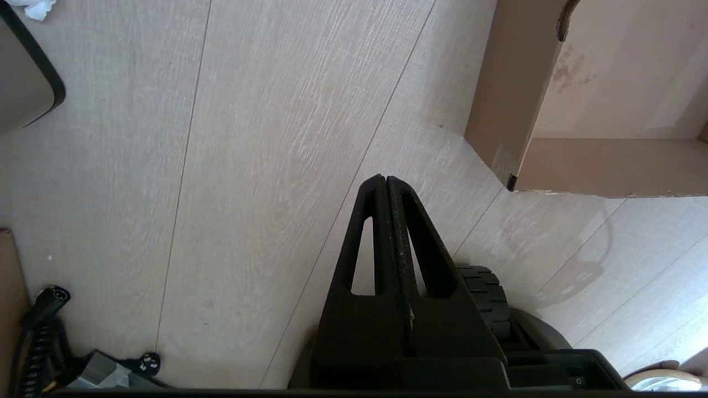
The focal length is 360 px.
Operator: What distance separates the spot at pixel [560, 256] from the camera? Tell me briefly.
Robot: The spot at pixel [560, 256] sits about 562 millimeters away.
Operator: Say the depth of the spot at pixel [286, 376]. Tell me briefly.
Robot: It's roughly 698 millimeters from the lens.
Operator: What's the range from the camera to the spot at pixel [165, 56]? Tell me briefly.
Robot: 349 millimeters.
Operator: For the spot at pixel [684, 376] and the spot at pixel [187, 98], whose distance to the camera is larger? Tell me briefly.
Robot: The spot at pixel [684, 376] is farther.
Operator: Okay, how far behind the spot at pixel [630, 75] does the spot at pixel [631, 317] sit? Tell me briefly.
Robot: The gap is 295 millimeters.
